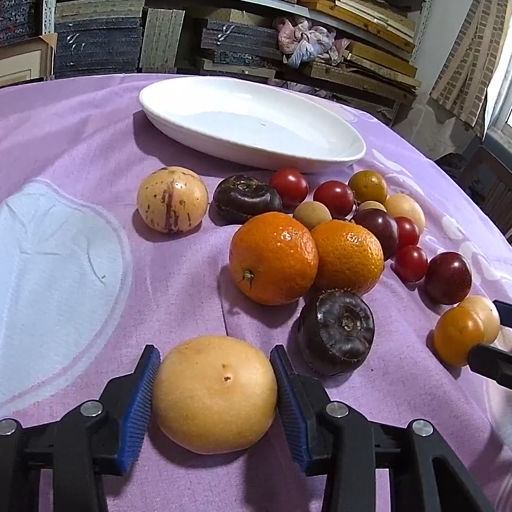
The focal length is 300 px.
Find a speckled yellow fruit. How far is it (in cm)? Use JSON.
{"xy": [172, 199], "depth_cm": 16.1}
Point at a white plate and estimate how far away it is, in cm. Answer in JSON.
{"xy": [237, 120], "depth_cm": 32.5}
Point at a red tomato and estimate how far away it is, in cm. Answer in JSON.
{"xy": [333, 194], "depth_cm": 20.7}
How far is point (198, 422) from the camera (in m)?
0.086
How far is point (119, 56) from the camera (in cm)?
101.4
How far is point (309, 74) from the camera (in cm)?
110.7
